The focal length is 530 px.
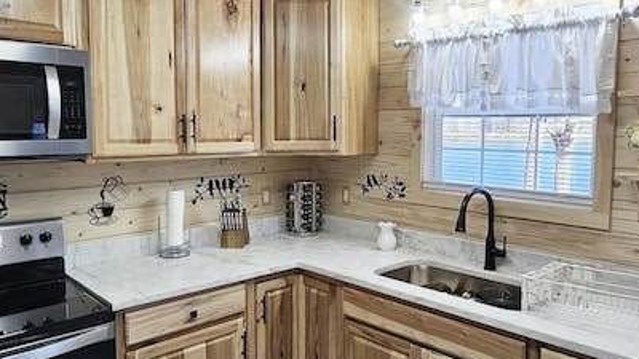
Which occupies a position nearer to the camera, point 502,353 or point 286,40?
point 502,353

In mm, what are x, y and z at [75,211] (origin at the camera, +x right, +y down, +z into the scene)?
(-1147, 150, 2399)

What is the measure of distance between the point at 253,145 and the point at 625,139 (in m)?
1.66

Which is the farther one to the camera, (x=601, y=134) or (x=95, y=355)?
(x=601, y=134)

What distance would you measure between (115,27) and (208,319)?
1.31 metres

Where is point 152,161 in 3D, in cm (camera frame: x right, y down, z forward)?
(-83, -9, 254)

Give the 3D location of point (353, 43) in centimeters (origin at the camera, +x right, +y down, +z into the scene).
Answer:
(18, -74, 284)

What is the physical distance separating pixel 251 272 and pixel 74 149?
3.13 ft

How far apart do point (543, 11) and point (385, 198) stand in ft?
4.17

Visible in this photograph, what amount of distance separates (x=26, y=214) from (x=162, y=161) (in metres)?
0.67

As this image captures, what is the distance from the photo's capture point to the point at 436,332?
2135mm

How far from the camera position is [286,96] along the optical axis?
2799mm

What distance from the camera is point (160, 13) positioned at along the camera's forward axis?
7.50 feet

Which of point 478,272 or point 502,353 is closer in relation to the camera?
point 502,353

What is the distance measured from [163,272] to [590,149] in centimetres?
195

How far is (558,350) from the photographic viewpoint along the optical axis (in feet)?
5.96

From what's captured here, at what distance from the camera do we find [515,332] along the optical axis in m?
1.90

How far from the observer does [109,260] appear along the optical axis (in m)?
2.51

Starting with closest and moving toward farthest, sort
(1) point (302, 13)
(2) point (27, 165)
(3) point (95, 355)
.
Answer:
1. (3) point (95, 355)
2. (2) point (27, 165)
3. (1) point (302, 13)

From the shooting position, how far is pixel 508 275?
248 centimetres

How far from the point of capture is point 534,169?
8.39 ft

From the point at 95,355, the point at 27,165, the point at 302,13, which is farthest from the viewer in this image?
the point at 302,13

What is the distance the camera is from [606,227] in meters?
2.29
